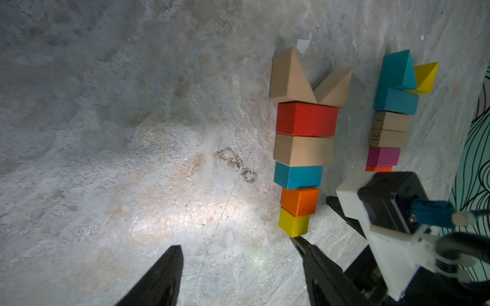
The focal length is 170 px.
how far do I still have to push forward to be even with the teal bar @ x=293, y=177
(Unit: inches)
The teal bar @ x=293, y=177 is 3.7 in ahead.
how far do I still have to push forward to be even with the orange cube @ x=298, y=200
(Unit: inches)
The orange cube @ x=298, y=200 is 3.4 in ahead.
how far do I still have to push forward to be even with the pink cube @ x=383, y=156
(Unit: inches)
The pink cube @ x=383, y=156 is 6.8 in ahead.
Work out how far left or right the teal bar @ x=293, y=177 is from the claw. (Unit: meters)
Approximately 0.056 m right.
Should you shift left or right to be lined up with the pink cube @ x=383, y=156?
Right, judging by the image.
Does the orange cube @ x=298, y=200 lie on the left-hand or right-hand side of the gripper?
Right, judging by the image.
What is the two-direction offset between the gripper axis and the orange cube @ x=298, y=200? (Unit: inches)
Go 2.5 in right and 1.5 in down.
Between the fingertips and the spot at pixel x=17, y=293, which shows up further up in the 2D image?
The fingertips are further up in the 2D image.
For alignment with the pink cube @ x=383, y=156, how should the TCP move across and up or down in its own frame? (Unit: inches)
Go 8.6 in right and 1.3 in down.
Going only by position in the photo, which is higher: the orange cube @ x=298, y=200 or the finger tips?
The orange cube @ x=298, y=200 is higher in the photo.
